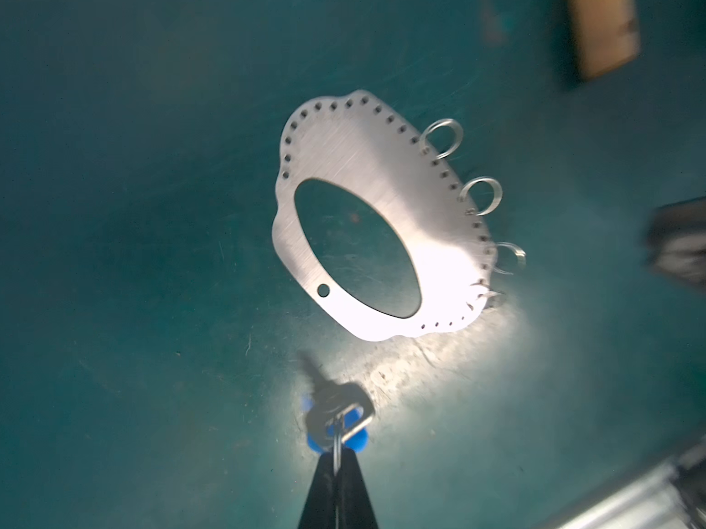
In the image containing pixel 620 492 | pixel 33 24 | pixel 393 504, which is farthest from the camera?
pixel 620 492

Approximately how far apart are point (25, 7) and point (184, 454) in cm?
27.7

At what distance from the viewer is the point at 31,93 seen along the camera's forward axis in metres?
0.180

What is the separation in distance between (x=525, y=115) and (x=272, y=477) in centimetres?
29.6

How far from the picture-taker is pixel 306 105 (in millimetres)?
198

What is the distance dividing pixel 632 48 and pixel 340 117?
0.168m

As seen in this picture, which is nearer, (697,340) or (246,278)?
(246,278)

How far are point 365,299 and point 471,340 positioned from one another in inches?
3.27

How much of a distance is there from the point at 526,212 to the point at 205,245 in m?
0.217

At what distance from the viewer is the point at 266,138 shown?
197 millimetres

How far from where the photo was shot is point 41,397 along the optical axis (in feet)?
0.640

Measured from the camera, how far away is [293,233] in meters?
0.204

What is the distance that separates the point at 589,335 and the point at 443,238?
13.1cm

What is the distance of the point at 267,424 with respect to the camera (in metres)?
0.215

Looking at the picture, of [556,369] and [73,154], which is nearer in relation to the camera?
[73,154]

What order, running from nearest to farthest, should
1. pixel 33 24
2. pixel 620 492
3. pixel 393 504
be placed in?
pixel 33 24
pixel 393 504
pixel 620 492

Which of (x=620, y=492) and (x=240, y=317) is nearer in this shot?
(x=240, y=317)

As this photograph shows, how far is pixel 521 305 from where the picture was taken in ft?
0.743

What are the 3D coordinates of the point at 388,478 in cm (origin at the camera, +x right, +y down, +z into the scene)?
(2.7, 15.6, 23.0)

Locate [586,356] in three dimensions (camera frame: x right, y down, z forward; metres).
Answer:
(0.174, 0.065, 0.236)

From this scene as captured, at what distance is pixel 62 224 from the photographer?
188 millimetres

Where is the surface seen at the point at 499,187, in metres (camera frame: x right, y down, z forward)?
(0.097, -0.047, 0.216)

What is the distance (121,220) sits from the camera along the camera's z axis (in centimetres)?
19.1
